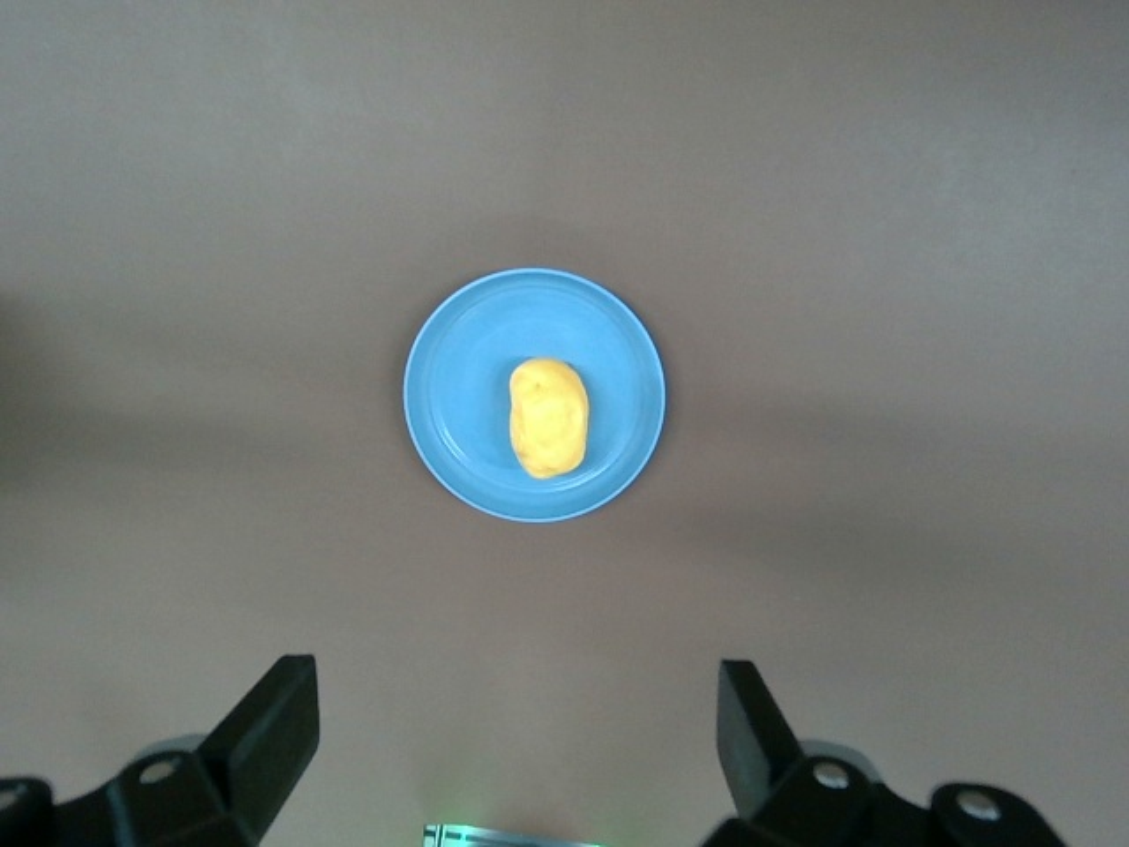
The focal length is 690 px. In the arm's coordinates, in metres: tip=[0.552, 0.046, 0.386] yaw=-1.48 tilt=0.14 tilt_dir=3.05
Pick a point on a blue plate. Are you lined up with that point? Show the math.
Blue plate: pixel (515, 316)
Where the gripper would land: (561, 389)
Gap right in the picture ≈ -0.035 m
Gap up in the picture ≈ 0.049 m
Picture right, in the arm's axes = (cos(yaw), sin(yaw)) = (cos(-1.48), sin(-1.48)) = (0.091, -0.996)
Picture up, in the arm's axes = (-sin(yaw), cos(yaw)) = (0.996, 0.091)
Move = gap right × picture right + gap up × picture up = -0.035 × (0.091, -0.996) + 0.049 × (0.996, 0.091) = (0.046, 0.039) m
New position = tip + move = (0.552, 0.046) + (0.046, 0.039) = (0.598, 0.085) m
Length of the move = √(0.046² + 0.039²) = 0.060 m
Lined up (within 0.02 m)? 0.060 ≥ 0.02, so no
